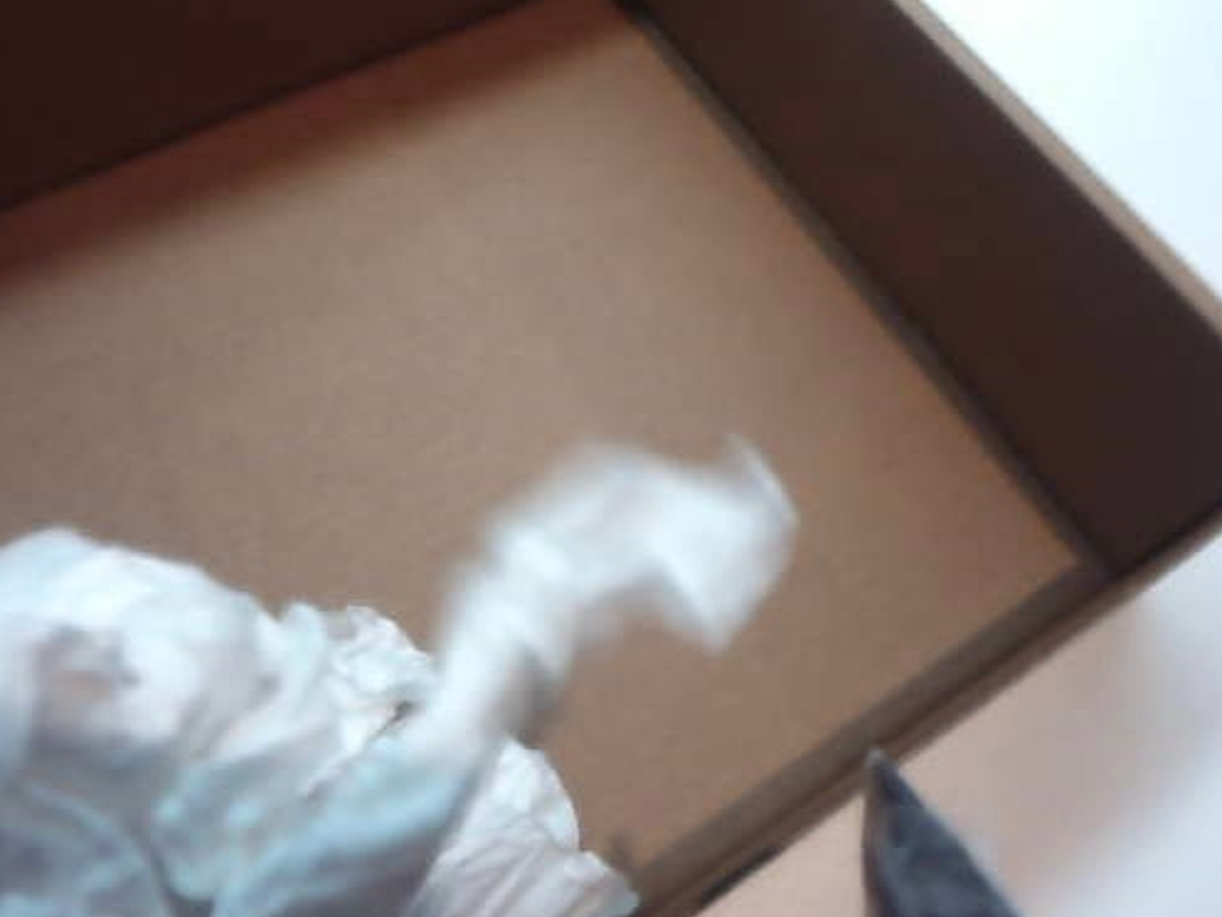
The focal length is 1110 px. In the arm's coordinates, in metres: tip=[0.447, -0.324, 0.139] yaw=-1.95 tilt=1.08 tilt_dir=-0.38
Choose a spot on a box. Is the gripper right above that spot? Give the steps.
Box: at (336, 144)
Spot straight below the gripper: (560, 910)
Error right in the picture ≈ -0.059 m
Error up in the picture ≈ 0.150 m
Picture right, in the arm's axes = (cos(yaw), sin(yaw)) = (cos(-1.95), sin(-1.95)) = (-0.370, -0.929)
Picture up, in the arm's axes = (-sin(yaw), cos(yaw)) = (0.929, -0.370)
Move = error right × picture right + error up × picture up = -0.059 × (-0.370, -0.929) + 0.150 × (0.929, -0.370) = (0.161, -0.001) m
Target = tip + move = (0.447, -0.324) + (0.161, -0.001) = (0.608, -0.325) m
Length of the move = √(0.161² + (-0.001)²) = 0.161 m
Lined up (within 0.02 m)? 0.161 ≥ 0.02, so no
